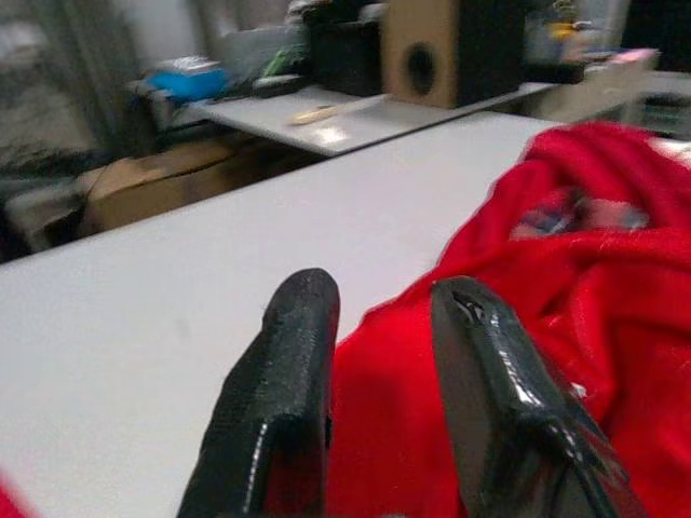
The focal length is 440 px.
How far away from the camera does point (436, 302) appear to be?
94mm

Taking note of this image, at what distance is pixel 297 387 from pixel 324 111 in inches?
39.35

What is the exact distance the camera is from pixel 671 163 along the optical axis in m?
0.306

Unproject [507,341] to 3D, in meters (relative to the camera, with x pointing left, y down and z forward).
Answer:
(-0.025, 0.013, 0.069)

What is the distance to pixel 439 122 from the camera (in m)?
0.911

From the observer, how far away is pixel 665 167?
30.3 cm

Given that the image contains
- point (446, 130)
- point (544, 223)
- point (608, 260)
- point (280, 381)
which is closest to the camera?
point (280, 381)

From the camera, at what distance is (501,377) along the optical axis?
6.3cm

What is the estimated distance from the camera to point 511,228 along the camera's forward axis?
1.126 feet

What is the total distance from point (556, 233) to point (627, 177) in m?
0.062

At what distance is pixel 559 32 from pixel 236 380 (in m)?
1.351

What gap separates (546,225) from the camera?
0.315 meters

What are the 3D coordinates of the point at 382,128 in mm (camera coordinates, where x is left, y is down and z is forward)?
(-73, -260, 892)

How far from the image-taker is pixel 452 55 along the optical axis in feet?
3.038

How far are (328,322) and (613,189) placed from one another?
29.5 cm

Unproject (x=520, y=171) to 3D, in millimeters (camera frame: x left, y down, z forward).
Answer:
(-150, -74, 378)

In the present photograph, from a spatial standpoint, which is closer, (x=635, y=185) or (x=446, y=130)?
(x=635, y=185)

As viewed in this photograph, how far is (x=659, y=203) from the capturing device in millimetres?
275

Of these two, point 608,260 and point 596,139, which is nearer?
point 608,260

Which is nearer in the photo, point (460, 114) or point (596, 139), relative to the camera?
point (596, 139)

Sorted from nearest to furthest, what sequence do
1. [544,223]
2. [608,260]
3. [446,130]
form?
[608,260]
[544,223]
[446,130]

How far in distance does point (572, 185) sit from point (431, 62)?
0.766 metres
